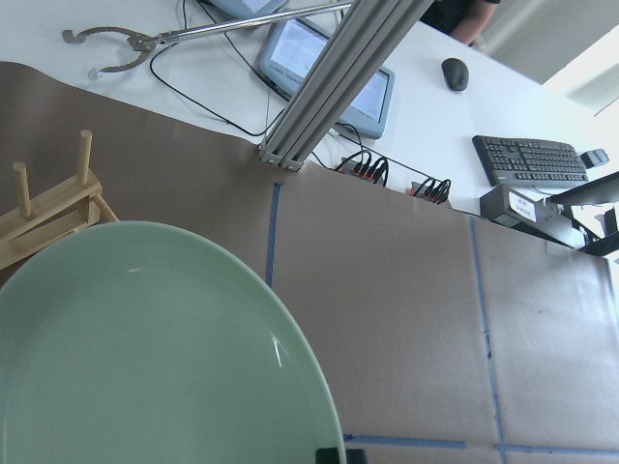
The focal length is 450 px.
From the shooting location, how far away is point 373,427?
0.61 metres

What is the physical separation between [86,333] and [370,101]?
89.4cm

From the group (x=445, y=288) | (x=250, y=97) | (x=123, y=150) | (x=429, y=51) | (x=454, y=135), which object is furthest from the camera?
(x=429, y=51)

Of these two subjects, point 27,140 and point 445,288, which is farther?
point 445,288

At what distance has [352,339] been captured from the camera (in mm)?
650

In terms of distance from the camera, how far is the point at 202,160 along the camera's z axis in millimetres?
659

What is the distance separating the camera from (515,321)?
31.44 inches

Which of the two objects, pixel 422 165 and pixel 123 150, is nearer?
pixel 123 150

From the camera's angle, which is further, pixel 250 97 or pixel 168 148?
pixel 250 97

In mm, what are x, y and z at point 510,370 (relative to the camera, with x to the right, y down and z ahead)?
(333, 227, 748)

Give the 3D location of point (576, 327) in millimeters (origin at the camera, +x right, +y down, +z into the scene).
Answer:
(508, 177, 855)

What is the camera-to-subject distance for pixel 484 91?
121.9 centimetres

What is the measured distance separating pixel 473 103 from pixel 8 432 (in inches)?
47.58

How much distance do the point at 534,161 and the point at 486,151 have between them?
15.8 centimetres

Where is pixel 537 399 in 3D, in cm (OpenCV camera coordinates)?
(37.7, 27.4, 74.5)

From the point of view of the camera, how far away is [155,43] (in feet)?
2.66

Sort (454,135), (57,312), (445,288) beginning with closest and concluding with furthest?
(57,312) → (445,288) → (454,135)

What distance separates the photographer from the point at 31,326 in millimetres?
191

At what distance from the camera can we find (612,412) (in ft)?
2.62

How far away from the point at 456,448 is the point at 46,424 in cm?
59.8

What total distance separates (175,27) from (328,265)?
57.7 cm

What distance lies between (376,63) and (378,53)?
0.048 ft

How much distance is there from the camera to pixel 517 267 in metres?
0.86
